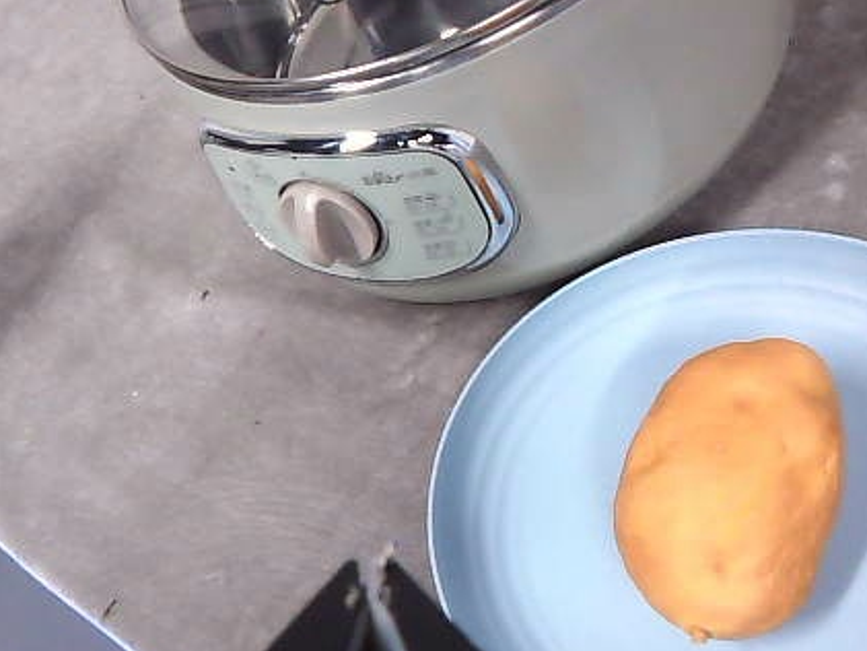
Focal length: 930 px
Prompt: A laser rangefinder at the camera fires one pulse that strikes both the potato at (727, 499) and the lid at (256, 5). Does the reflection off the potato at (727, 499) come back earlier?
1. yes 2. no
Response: 1

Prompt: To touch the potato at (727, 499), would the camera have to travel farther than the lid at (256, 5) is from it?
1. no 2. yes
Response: 1

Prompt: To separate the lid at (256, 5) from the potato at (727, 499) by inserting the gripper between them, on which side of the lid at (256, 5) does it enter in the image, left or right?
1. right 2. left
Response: 1

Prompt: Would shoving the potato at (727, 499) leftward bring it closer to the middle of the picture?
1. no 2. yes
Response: 2

